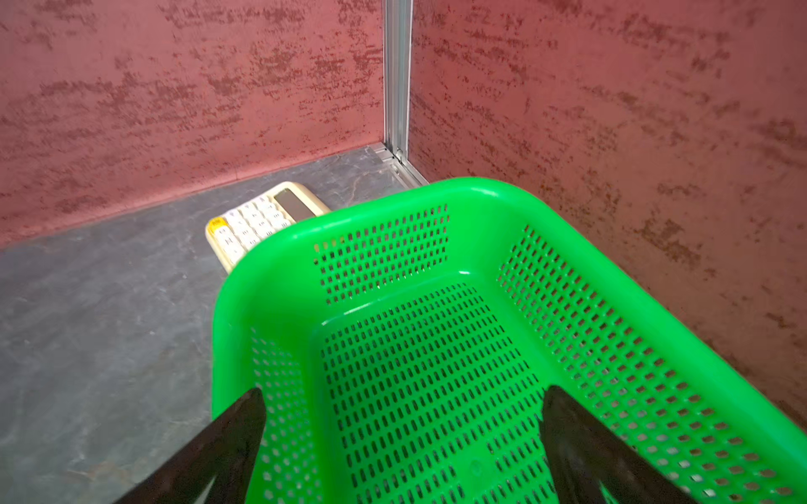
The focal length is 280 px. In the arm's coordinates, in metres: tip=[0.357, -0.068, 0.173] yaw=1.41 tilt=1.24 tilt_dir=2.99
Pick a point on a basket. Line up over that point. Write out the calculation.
Basket: pixel (437, 192)
Spot straight below the gripper: (400, 476)
Error right in the picture ≈ 0.037 m
Error up in the picture ≈ 0.183 m
Picture right, in the arm's axes = (cos(yaw), sin(yaw)) = (cos(1.41), sin(1.41)) = (0.160, 0.987)
Picture up, in the arm's axes = (-sin(yaw), cos(yaw)) = (-0.987, 0.160)
Move = error right · picture right + error up · picture up = 0.037 · (0.160, 0.987) + 0.183 · (-0.987, 0.160) = (-0.175, 0.066) m
New position = tip + move = (0.357, -0.068) + (-0.175, 0.066) = (0.182, -0.002) m
Length of the move = √((-0.175)² + 0.066²) = 0.187 m
Lined up already (within 0.02 m)? 0.187 ≥ 0.02, so no
